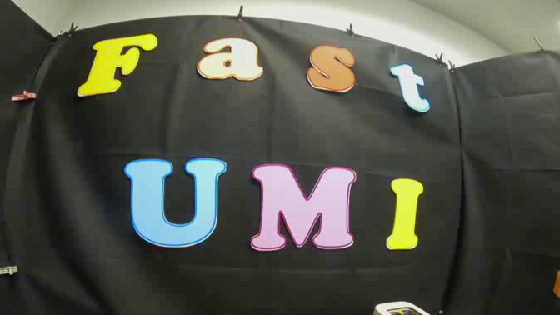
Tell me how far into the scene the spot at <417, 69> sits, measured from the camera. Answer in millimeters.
1241 millimeters
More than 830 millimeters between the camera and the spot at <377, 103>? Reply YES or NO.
YES
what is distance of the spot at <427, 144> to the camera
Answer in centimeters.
109 centimeters
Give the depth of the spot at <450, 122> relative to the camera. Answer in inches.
46 inches
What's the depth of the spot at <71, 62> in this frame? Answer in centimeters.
90 centimeters
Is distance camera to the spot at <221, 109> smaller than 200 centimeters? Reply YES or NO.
YES
